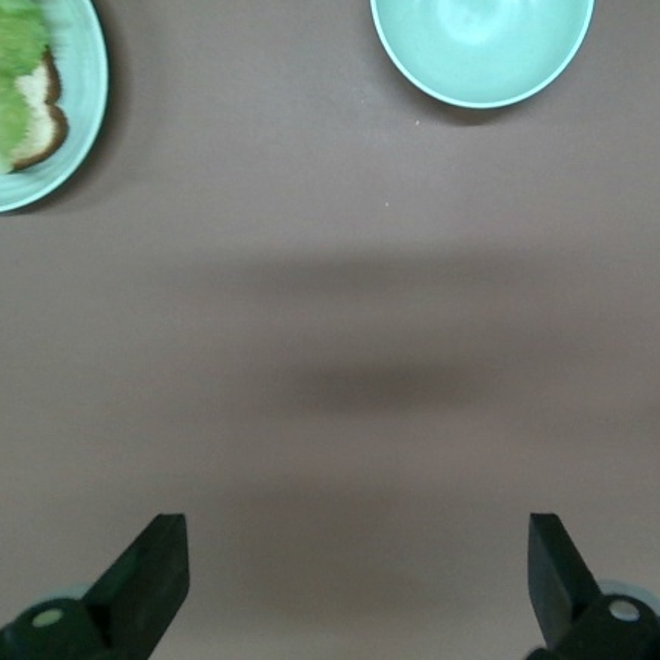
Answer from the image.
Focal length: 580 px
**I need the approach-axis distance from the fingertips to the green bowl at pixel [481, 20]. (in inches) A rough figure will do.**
10 in

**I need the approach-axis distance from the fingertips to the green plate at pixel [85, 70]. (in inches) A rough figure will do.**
10 in

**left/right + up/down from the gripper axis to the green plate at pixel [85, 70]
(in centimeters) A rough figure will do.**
left: 20 cm and up: 20 cm

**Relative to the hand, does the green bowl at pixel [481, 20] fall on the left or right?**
right

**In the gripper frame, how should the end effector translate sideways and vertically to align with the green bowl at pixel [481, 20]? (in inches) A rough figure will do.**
right: 3 in and up: 9 in

